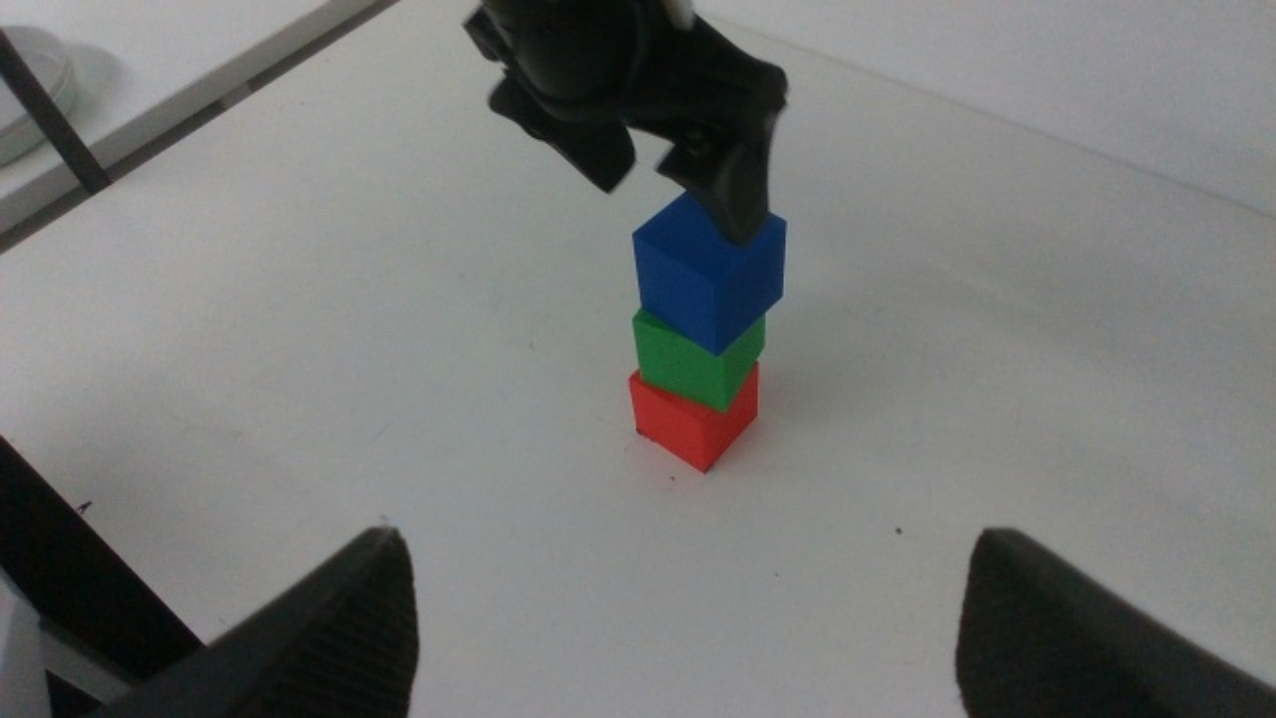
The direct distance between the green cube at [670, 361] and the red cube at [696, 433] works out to 46 millimeters.
